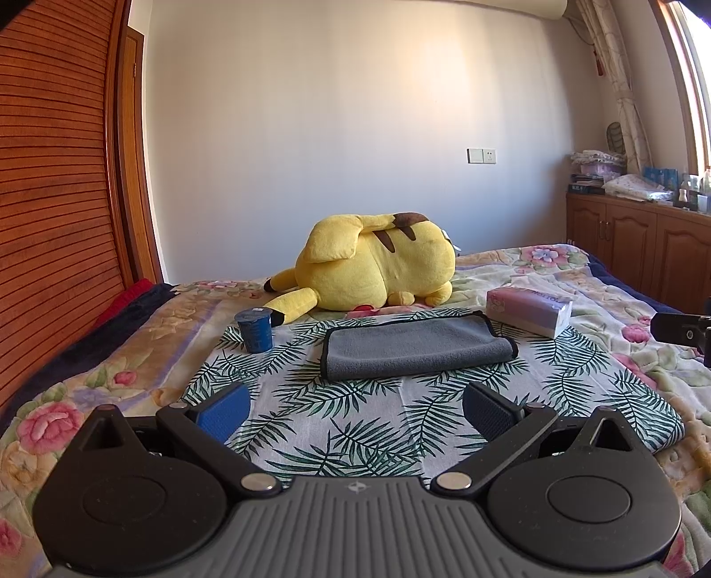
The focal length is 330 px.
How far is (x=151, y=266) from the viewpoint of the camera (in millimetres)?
1637

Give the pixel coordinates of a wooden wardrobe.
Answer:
(53, 199)

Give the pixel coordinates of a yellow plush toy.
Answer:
[373,266]

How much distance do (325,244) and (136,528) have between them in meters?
0.694

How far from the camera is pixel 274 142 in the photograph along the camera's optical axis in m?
1.565

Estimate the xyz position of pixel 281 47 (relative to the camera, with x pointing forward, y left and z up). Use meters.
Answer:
(1.361, 0.427, 1.433)

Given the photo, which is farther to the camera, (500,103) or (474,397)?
(500,103)

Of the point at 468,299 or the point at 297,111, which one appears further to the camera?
the point at 297,111

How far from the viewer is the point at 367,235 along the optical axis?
773mm

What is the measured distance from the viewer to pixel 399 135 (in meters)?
1.577

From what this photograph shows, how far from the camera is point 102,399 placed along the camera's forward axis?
0.396 metres

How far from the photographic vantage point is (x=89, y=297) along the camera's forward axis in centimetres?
62.1

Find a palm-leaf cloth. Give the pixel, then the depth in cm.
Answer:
[355, 413], 38.9 cm

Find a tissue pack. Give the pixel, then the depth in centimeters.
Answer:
(529, 308), 53.7 centimeters

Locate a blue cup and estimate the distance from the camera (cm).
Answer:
[254,331], 54.5 cm

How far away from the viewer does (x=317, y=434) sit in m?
0.357

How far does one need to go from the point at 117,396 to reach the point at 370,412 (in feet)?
1.345

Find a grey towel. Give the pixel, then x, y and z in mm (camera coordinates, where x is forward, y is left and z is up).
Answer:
(413, 344), at (528, -87, -58)

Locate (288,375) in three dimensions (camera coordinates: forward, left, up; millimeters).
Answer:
(489, 107, -101)

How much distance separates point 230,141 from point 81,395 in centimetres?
158.9

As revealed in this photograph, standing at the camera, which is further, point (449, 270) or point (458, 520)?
point (449, 270)

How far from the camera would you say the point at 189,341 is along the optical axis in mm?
625

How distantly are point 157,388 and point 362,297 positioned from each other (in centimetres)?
47.2
